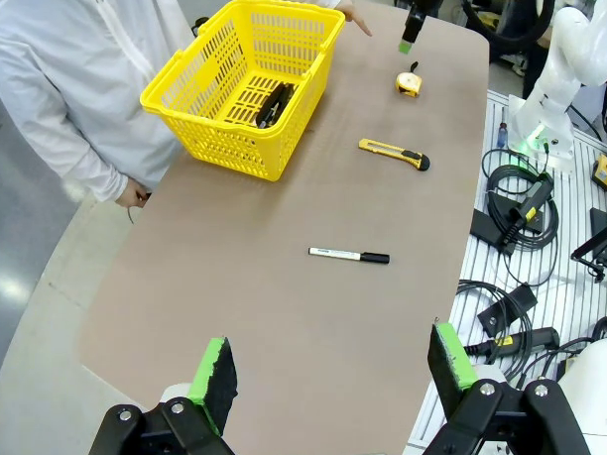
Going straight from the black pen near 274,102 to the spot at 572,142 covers 0.83 metres.
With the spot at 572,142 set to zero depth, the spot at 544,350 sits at -0.18 metres.
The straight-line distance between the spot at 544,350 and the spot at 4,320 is 2.34 metres.
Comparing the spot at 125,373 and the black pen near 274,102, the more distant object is the black pen near 274,102.
